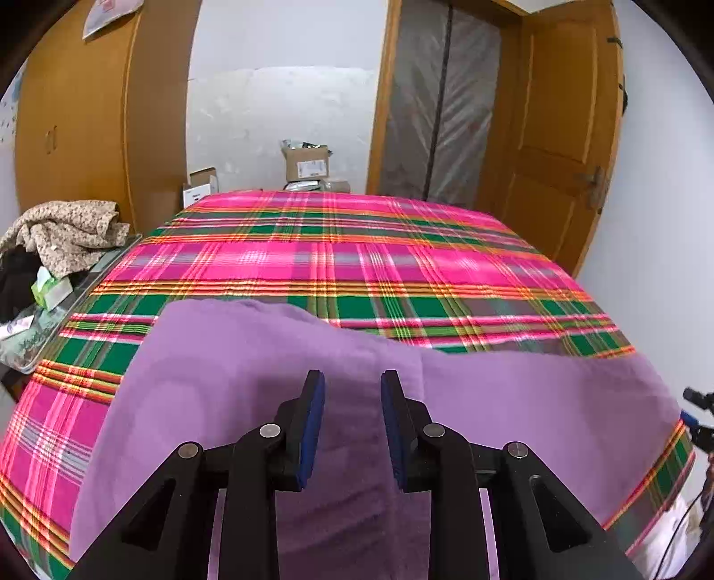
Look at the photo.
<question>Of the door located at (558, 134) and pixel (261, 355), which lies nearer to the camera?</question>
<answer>pixel (261, 355)</answer>
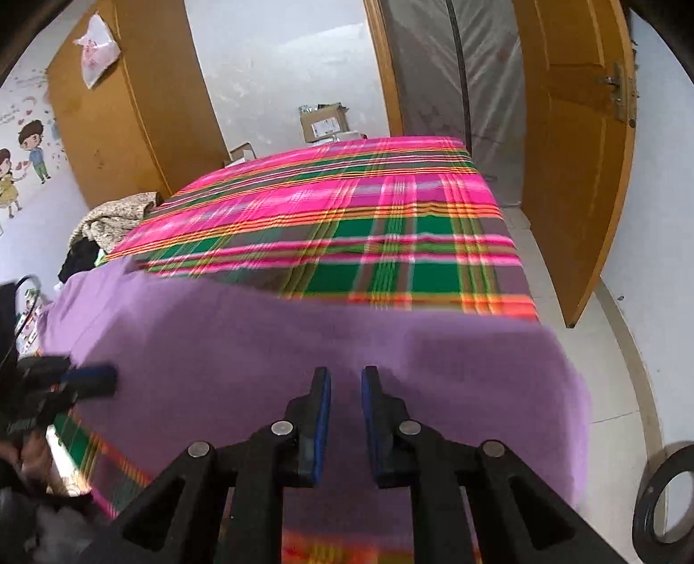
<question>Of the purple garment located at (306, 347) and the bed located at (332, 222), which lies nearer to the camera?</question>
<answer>purple garment</answer>
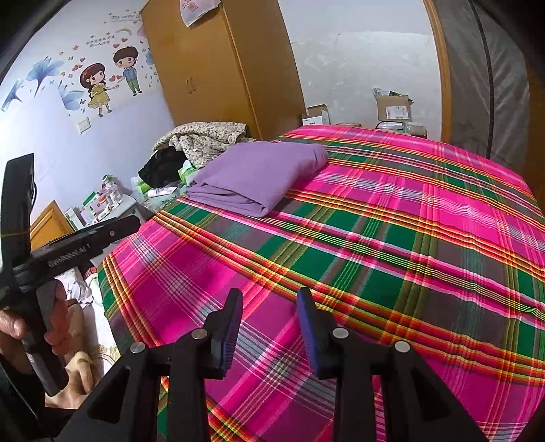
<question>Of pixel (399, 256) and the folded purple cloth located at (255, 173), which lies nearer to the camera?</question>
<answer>pixel (399, 256)</answer>
